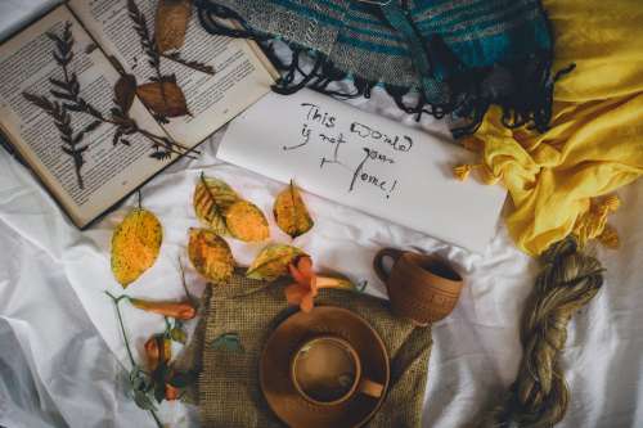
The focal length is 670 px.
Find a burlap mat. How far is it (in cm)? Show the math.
Position in the image: (253, 329)
Edge pixels: (187, 350), (426, 360)
Size in the image = √((426 − 187)² + (360 − 350)²) = 239 px
Physical size ≈ 25.9 cm
Distance from the camera = focal length × physical size ÷ size in the image = 670 × 25.9 ÷ 239 = 72.6 cm
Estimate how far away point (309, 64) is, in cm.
73.9
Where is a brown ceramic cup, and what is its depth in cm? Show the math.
Position in the image: (329, 372)
Edge pixels: (292, 357), (382, 392)
Size in the image = √((382 − 292)² + (392 − 357)²) = 97 px
Physical size ≈ 10.2 cm
Distance from the camera = focal length × physical size ÷ size in the image = 670 × 10.2 ÷ 97 = 70.5 cm
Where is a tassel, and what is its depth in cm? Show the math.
Position in the image: (597, 221)
Edge pixels: (579, 244), (616, 197)
Size in the image = √((616 − 579)² + (244 − 197)²) = 60 px
Physical size ≈ 6.4 cm
Distance from the camera = focal length × physical size ÷ size in the image = 670 × 6.4 ÷ 60 = 71.5 cm
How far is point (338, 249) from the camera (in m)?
0.742
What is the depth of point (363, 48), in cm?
70.7
